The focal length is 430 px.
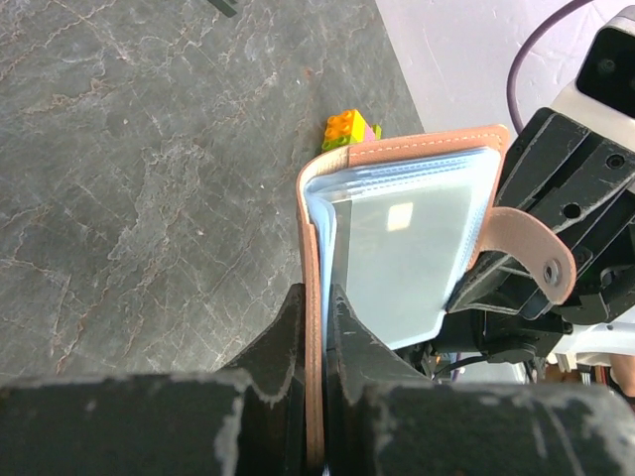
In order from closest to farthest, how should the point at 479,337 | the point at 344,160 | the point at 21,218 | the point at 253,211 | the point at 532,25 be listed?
the point at 344,160
the point at 21,218
the point at 253,211
the point at 479,337
the point at 532,25

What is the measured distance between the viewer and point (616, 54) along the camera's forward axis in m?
0.20

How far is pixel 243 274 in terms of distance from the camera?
0.955 feet

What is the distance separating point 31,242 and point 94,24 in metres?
0.12

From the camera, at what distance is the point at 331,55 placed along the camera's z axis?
447 millimetres

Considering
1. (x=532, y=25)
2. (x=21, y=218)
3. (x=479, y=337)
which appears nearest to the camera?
(x=21, y=218)

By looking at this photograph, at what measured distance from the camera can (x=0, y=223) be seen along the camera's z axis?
0.18 meters

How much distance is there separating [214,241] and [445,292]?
154mm

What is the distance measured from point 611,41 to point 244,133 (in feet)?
0.74

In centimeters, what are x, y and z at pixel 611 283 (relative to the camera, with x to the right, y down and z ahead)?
(22.3, 3.4, 31.8)

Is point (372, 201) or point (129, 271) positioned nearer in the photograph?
point (372, 201)

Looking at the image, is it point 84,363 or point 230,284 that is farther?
point 230,284

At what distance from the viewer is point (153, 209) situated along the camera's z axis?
0.794 feet

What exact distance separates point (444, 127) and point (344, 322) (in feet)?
2.08

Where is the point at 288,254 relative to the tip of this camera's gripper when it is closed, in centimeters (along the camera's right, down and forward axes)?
(-2.3, -0.6, 18.5)

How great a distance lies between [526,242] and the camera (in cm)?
16.4

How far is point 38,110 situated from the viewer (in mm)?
200

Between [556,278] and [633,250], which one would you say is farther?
[633,250]

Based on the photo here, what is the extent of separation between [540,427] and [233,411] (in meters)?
0.03

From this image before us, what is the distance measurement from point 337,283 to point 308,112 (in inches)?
10.77

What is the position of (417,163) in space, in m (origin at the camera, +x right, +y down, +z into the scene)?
(0.031, -0.023, 0.134)

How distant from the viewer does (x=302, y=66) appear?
0.40m

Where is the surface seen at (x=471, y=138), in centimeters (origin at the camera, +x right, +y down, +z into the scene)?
(5.1, -3.3, 13.9)

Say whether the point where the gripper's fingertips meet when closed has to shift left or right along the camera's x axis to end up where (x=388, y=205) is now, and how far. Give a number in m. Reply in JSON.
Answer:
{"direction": "right", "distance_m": 0.022}

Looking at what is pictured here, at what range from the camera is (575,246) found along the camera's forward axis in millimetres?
229

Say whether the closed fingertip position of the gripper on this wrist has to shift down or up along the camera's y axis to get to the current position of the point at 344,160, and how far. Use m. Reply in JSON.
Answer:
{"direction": "up", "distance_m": 0.043}

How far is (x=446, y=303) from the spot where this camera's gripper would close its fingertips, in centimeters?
7.0
